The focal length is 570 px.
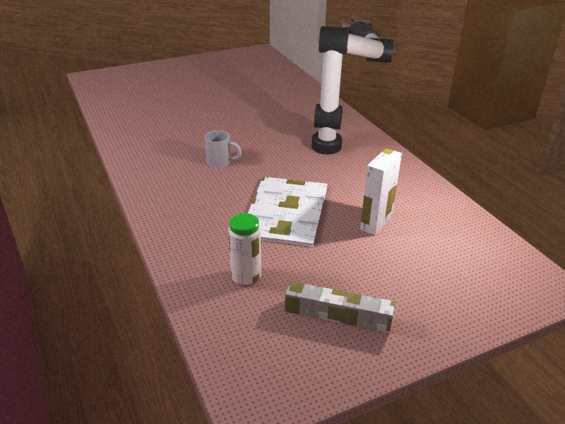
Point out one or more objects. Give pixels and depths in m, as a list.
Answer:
- book (288, 210): 1.344 m
- jar (245, 249): 1.086 m
- box (380, 191): 1.215 m
- mug (219, 149): 1.489 m

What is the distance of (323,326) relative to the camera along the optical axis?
3.475ft

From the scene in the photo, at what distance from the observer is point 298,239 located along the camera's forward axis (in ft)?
4.108

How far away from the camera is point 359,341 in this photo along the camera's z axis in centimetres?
102.9

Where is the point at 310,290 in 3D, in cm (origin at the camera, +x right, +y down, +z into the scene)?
(5.3, 14.7, 107.0)

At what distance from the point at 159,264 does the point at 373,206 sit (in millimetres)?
478

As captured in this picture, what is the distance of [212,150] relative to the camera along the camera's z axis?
1492 mm

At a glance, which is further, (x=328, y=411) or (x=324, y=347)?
(x=324, y=347)

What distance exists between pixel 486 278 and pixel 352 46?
0.693 meters

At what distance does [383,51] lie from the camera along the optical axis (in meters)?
1.607

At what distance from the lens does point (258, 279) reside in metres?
1.148

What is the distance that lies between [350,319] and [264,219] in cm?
35.9

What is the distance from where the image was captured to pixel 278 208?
53.07 inches

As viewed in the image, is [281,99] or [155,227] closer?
[155,227]

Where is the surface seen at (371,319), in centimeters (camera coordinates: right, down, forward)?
(16.2, 19.5, 103.8)

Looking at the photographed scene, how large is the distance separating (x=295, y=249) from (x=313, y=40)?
1849 mm

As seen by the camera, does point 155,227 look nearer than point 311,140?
Yes

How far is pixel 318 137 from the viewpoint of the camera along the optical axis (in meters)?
1.588
